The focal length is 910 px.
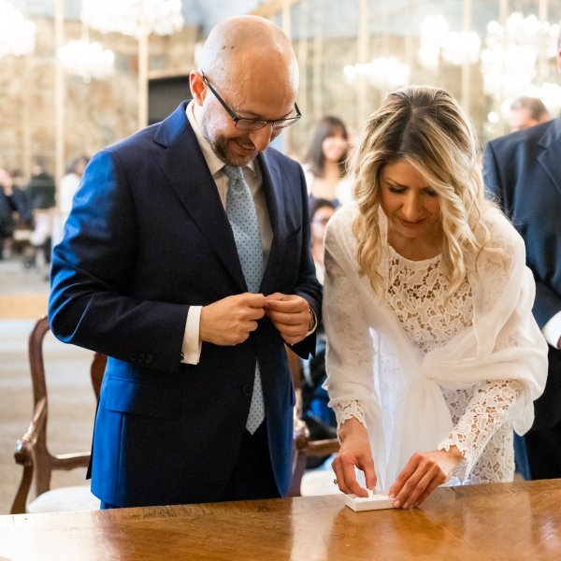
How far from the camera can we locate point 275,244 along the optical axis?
2.15m

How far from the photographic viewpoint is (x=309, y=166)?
712cm

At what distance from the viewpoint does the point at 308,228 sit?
7.72 feet

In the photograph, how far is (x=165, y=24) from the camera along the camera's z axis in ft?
40.1

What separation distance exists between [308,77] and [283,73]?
436 inches

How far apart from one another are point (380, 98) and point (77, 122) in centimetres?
423

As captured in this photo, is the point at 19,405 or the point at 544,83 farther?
the point at 544,83

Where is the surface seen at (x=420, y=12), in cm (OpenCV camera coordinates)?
(191, -367, 1241)

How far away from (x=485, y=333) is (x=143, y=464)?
2.81 feet

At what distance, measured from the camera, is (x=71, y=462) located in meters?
3.13

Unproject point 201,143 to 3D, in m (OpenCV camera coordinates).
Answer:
(-0.19, -0.32, 2.15)

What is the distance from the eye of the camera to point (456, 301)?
2189 mm

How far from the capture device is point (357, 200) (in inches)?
85.4

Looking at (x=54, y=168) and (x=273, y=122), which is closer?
(x=273, y=122)

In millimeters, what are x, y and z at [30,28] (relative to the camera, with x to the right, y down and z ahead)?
(-3257, -3282, 11805)

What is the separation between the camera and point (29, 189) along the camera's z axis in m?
12.0

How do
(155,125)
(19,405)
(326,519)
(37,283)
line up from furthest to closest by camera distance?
(37,283) → (19,405) → (155,125) → (326,519)

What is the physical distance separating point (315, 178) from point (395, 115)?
15.8ft

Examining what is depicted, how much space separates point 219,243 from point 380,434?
65cm

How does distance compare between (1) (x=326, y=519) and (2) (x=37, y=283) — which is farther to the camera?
(2) (x=37, y=283)

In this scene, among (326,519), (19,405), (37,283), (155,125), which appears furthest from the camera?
(37,283)

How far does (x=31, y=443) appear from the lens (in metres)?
2.94

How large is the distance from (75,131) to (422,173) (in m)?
10.8
